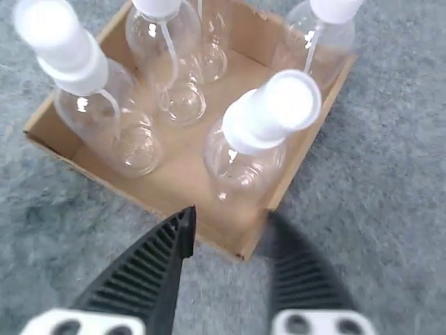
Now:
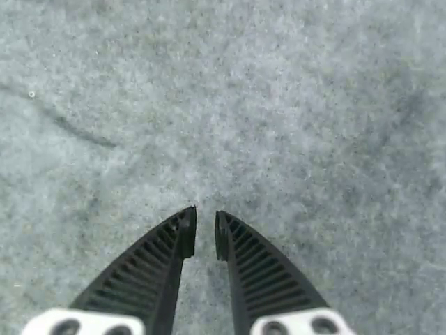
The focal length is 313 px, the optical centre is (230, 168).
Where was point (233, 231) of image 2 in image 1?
on the gripper
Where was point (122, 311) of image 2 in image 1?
on the gripper
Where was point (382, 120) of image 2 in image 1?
out of view
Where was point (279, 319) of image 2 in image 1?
on the gripper
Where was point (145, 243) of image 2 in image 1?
on the gripper
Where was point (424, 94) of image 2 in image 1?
out of view
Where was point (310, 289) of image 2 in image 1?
on the gripper
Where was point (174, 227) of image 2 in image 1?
on the gripper
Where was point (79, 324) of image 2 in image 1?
on the gripper
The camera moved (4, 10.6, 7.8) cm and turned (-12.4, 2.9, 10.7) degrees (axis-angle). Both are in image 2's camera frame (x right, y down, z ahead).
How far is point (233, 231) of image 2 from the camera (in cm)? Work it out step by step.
Same point in image 1: it moves with the camera, so can't triangulate
Depth ≈ 11.7 cm
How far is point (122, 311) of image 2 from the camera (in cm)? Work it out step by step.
Same point in image 1: it moves with the camera, so can't triangulate
Depth ≈ 7.8 cm
